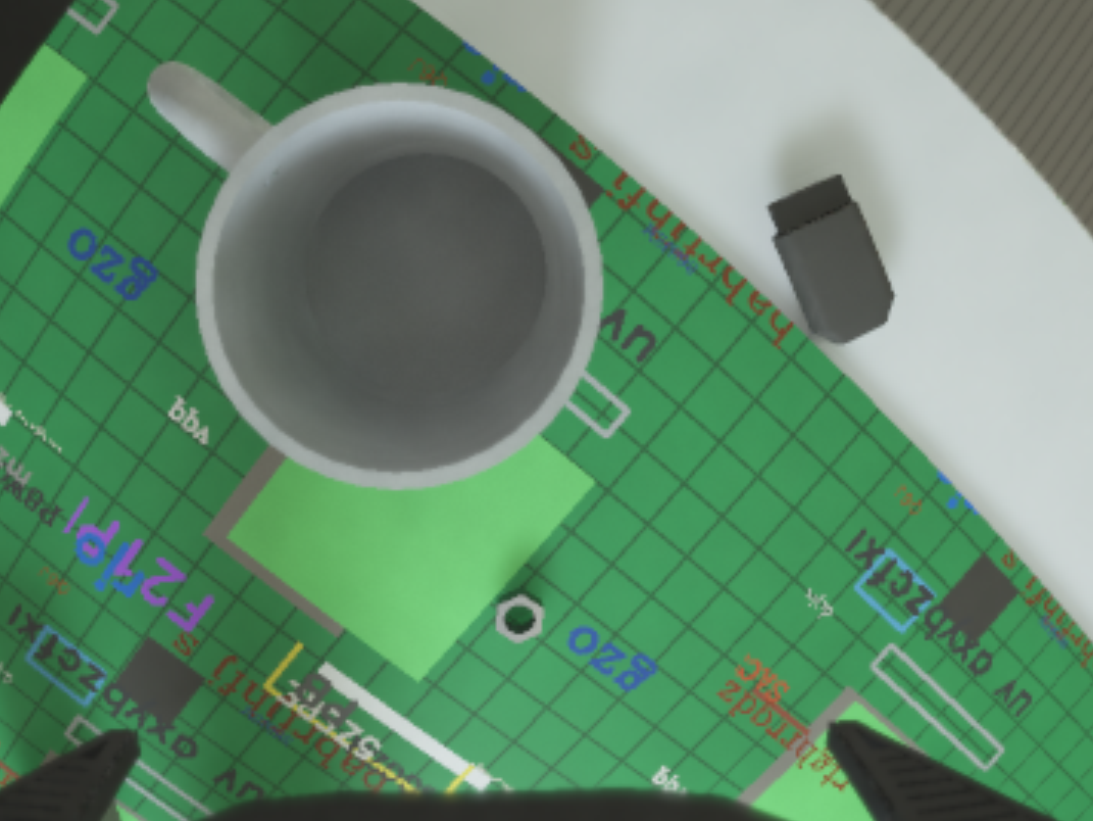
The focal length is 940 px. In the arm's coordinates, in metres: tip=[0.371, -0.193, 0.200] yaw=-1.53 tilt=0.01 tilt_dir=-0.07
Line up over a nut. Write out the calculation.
Nut: at (518, 629)
Going straight down, the gripper lands at: (479, 502)
Error right in the picture ~ 0.011 m
Error up in the picture ~ -0.036 m
Picture right, in the arm's axes = (cos(yaw), sin(yaw)) = (cos(-1.53), sin(-1.53)) = (0.041, -0.999)
Picture up, in the arm's axes = (-sin(yaw), cos(yaw)) = (0.999, 0.041)
Move = error right * picture right + error up * picture up = 0.011 * (0.041, -0.999) + (-0.036) * (0.999, 0.041) = (-0.036, -0.012) m
New position = tip + move = (0.371, -0.193) + (-0.036, -0.012) = (0.335, -0.205) m
Length of the move = sqrt((-0.036)**2 + (-0.012)**2) = 0.038 m
Already lined up (within 0.02 m)? 0.038 >= 0.02, so no
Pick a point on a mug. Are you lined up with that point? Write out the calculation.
Mug: at (390, 277)
Going straight down, the gripper lands at: (479, 502)
Error right in the picture ~ -0.023 m
Error up in the picture ~ 0.062 m
Picture right, in the arm's axes = (cos(yaw), sin(yaw)) = (cos(-1.53), sin(-1.53)) = (0.041, -0.999)
Picture up, in the arm's axes = (-sin(yaw), cos(yaw)) = (0.999, 0.041)
Move = error right * picture right + error up * picture up = -0.023 * (0.041, -0.999) + 0.062 * (0.999, 0.041) = (0.061, 0.026) m
New position = tip + move = (0.371, -0.193) + (0.061, 0.026) = (0.432, -0.167) m
Length of the move = sqrt(0.061**2 + 0.026**2) = 0.066 m
Lined up (within 0.02 m)? 0.066 >= 0.02, so no
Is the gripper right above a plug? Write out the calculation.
Plug: at (831, 261)
Going straight down, the gripper lands at: (479, 502)
Error right in the picture ~ 0.094 m
Error up in the picture ~ 0.067 m
Picture right, in the arm's axes = (cos(yaw), sin(yaw)) = (cos(-1.53), sin(-1.53)) = (0.041, -0.999)
Picture up, in the arm's axes = (-sin(yaw), cos(yaw)) = (0.999, 0.041)
Move = error right * picture right + error up * picture up = 0.094 * (0.041, -0.999) + 0.067 * (0.999, 0.041) = (0.071, -0.091) m
New position = tip + move = (0.371, -0.193) + (0.071, -0.091) = (0.442, -0.284) m
Length of the move = sqrt(0.071**2 + (-0.091)**2) = 0.115 m
Lined up (within 0.02 m)? 0.115 >= 0.02, so no
